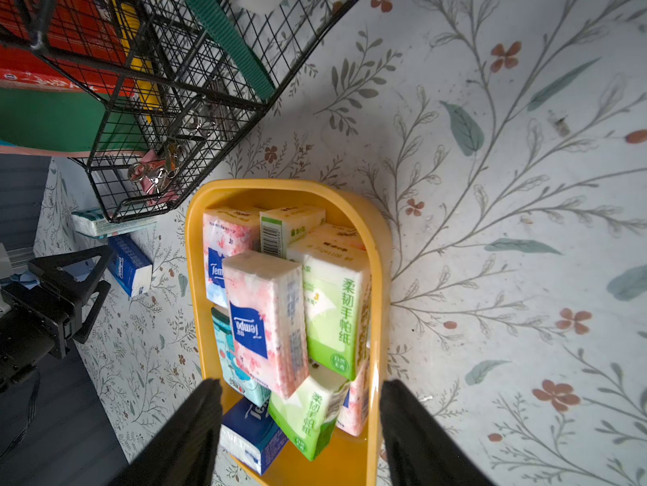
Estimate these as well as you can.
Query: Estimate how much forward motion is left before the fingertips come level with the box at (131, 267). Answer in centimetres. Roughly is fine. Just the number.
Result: 25
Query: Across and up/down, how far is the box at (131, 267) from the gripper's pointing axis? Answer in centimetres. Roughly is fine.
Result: 24 left, 11 down
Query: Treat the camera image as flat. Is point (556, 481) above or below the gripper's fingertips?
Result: below
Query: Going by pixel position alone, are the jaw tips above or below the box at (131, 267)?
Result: below
